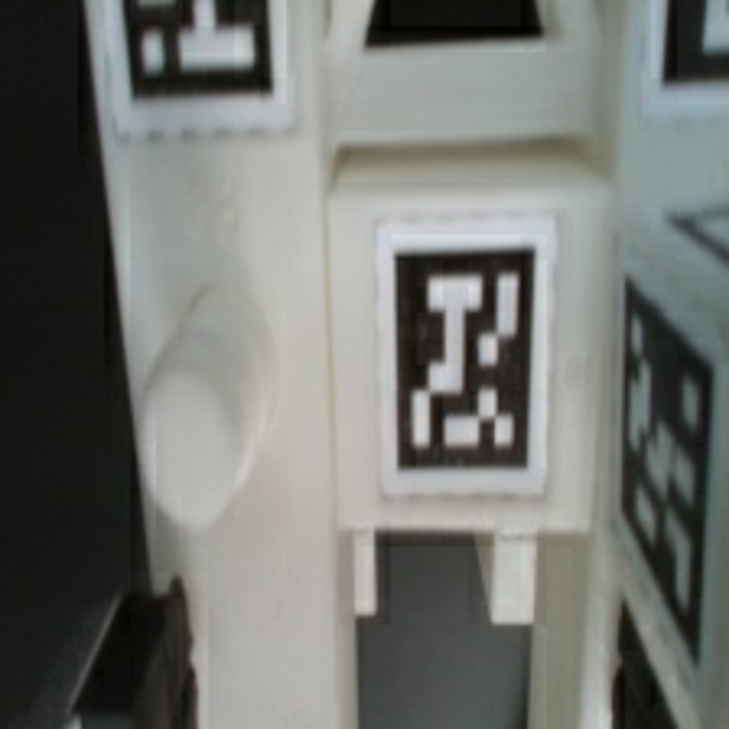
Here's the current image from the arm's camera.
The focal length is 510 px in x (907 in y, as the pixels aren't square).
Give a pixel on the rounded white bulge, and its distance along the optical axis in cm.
[213, 408], 6.8 centimeters
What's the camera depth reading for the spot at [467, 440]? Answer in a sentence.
Looking through the camera, the spot at [467, 440] is about 8.4 centimeters away.
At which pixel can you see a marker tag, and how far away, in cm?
[470, 353], 8.1 centimeters
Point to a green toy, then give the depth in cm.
This image doesn't seem to have a green toy in it.
